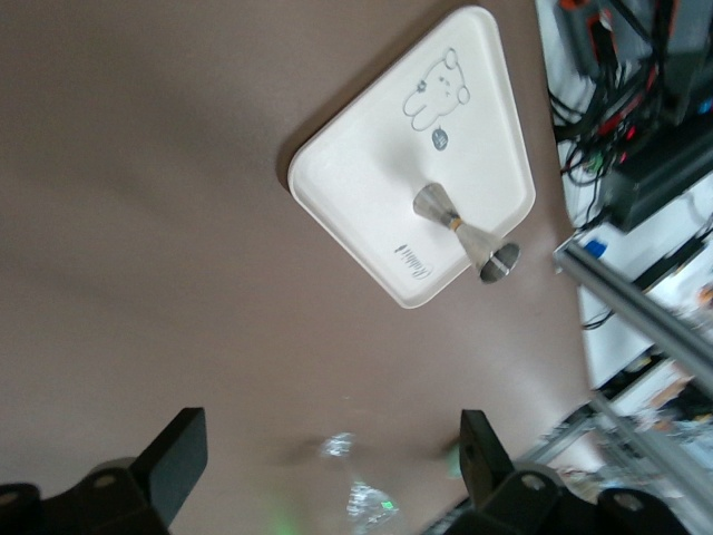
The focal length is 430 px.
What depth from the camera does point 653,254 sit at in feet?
3.16

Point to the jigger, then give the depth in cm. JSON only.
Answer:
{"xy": [462, 231], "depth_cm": 41.7}

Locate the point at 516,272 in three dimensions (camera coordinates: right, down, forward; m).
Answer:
(0.249, 0.000, 0.687)

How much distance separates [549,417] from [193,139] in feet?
5.22

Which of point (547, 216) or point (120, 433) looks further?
point (547, 216)

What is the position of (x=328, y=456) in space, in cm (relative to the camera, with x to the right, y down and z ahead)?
(-5.8, 33.6, 78.6)

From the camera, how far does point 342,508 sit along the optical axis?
103.0cm

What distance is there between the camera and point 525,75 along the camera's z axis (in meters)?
0.42

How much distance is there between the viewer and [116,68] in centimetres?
25.7

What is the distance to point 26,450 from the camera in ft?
1.37

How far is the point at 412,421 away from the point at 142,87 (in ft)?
2.58

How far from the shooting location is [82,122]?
266mm

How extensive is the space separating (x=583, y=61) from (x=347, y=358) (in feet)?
1.46

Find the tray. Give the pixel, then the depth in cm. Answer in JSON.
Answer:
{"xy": [368, 167], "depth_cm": 39.6}

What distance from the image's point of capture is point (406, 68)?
0.35 m

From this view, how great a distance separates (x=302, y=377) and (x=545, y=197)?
0.41 metres

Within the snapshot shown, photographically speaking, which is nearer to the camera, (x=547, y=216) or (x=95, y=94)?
(x=95, y=94)

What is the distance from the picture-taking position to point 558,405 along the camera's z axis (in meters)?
1.49

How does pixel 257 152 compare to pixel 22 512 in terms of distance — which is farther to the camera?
pixel 257 152
